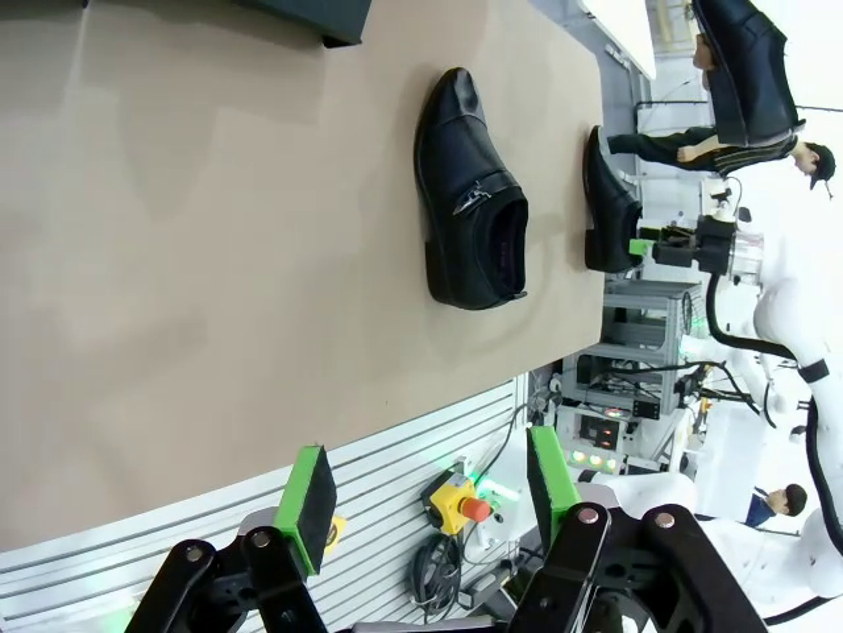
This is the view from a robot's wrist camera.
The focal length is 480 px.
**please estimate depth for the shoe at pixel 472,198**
0.469 meters

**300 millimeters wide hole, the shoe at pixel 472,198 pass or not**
yes

